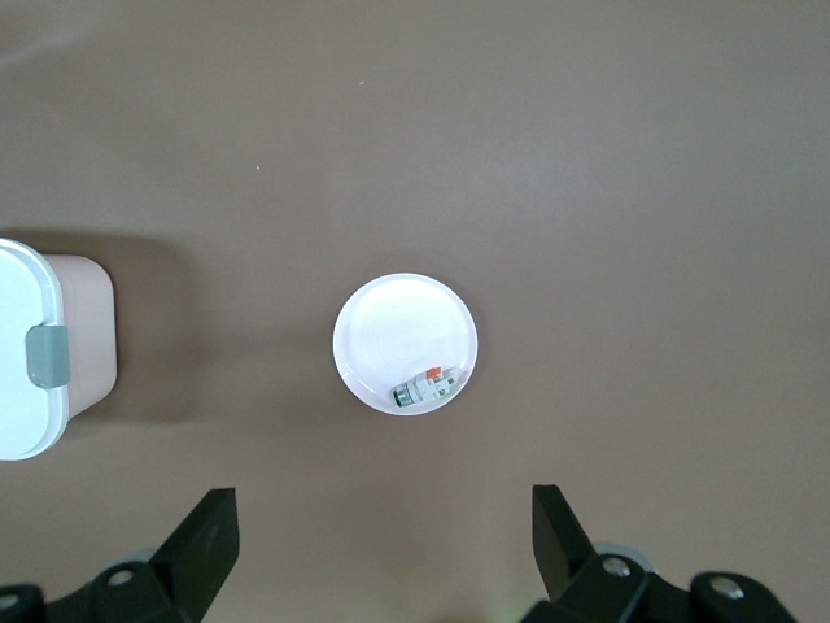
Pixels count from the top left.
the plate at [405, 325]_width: 18.3 cm
